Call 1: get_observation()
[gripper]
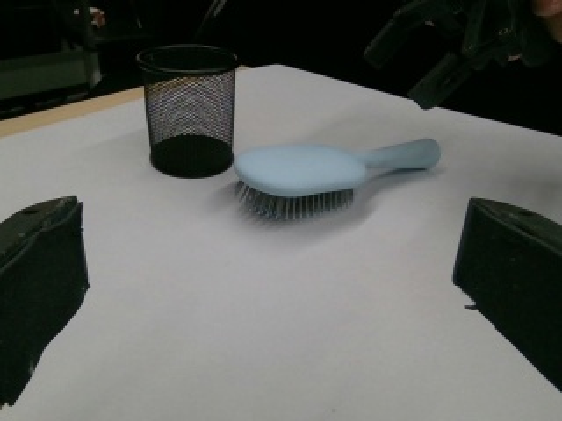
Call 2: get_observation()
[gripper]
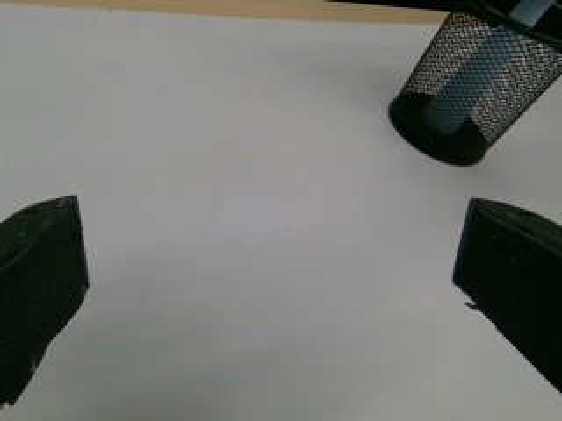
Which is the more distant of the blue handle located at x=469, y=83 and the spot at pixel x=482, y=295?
The blue handle located at x=469, y=83.

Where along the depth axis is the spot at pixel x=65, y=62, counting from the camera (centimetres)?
23.5 cm.

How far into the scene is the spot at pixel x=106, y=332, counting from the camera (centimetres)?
14.4 cm.

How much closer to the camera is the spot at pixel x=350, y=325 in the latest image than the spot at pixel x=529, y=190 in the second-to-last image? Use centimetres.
21.7 cm.

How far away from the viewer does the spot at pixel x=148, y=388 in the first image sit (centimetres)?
18.3 cm.

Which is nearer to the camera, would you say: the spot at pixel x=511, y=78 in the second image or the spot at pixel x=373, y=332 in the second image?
The spot at pixel x=373, y=332 in the second image.

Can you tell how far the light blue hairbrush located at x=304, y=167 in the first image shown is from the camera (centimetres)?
30.2 cm.

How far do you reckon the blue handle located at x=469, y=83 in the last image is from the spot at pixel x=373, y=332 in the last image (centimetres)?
17.6 cm.

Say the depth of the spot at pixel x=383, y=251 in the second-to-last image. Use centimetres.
29.4 cm.

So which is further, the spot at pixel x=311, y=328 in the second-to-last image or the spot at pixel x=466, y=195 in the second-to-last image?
The spot at pixel x=466, y=195 in the second-to-last image.

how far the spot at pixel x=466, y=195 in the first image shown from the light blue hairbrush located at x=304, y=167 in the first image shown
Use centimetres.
17.5 cm.

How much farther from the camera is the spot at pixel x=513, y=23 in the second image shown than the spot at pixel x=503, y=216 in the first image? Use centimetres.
14.4 cm.

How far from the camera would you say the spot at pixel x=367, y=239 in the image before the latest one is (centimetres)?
30.4 cm.

